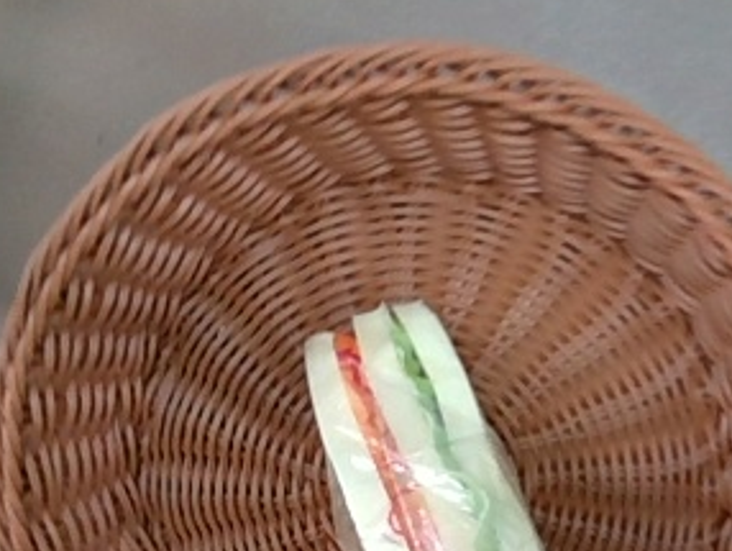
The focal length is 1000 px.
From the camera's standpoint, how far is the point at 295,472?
370 mm

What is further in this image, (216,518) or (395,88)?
(216,518)

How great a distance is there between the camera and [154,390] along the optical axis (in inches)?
15.22

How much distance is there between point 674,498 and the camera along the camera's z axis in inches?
13.64

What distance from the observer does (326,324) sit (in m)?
0.362

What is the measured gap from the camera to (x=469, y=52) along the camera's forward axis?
0.313 metres

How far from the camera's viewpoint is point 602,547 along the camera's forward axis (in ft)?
1.157

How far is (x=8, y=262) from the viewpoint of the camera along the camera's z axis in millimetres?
409

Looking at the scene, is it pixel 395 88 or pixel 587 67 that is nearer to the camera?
pixel 395 88

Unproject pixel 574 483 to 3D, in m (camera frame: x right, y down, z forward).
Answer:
(0.076, 0.076, 0.352)

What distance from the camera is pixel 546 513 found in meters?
0.355

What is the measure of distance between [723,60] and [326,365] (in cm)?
17.9

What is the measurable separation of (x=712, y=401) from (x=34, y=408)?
237mm

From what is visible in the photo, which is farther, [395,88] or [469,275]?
[469,275]

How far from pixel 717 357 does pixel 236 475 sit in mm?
183

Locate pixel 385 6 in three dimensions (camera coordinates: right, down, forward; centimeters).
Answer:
(0.8, -9.6, 37.7)

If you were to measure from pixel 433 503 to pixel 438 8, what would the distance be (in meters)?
0.185

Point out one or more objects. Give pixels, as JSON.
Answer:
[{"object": "triangular clear-wrapped wedge sandwich", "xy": [436, 542]}]
